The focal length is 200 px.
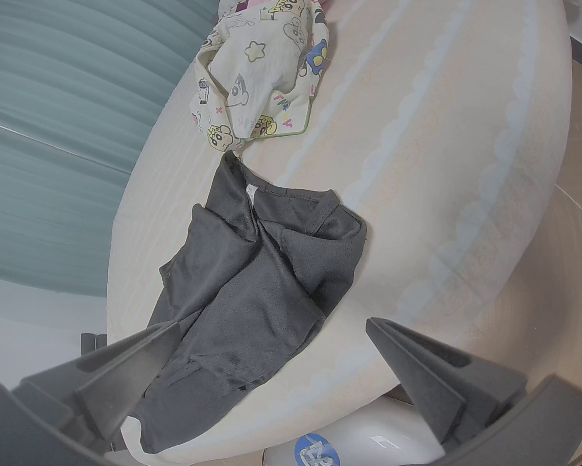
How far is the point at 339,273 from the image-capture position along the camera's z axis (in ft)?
0.424

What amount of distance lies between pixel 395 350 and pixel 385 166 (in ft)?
0.379

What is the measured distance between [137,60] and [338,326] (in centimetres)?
176.1

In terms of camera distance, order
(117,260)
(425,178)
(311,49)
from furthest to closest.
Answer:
1. (117,260)
2. (311,49)
3. (425,178)

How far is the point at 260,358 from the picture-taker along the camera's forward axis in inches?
5.62

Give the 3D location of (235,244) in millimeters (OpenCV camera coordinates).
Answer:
(-52, 11, 184)

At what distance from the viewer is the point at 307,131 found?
191 mm

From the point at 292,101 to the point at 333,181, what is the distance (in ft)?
0.345

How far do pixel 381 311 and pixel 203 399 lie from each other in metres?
0.204

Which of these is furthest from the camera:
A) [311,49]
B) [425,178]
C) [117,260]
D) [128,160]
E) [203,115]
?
[128,160]

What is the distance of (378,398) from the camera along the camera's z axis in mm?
119

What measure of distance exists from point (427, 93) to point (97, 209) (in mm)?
2097

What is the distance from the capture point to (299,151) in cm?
19.0

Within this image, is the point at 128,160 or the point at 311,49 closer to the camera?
the point at 311,49

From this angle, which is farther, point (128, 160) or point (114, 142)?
point (128, 160)

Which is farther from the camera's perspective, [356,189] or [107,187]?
[107,187]

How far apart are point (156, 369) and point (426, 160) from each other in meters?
0.188

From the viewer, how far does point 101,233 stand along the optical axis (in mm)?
1385

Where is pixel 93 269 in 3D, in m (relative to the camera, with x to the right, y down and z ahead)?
(-2.041, 0.410, 1.501)

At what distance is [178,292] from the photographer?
0.239 m

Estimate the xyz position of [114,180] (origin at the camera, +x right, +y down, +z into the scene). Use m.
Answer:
(-1.420, -0.417, 1.223)

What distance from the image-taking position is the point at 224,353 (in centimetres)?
16.2

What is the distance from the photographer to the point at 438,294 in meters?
0.103
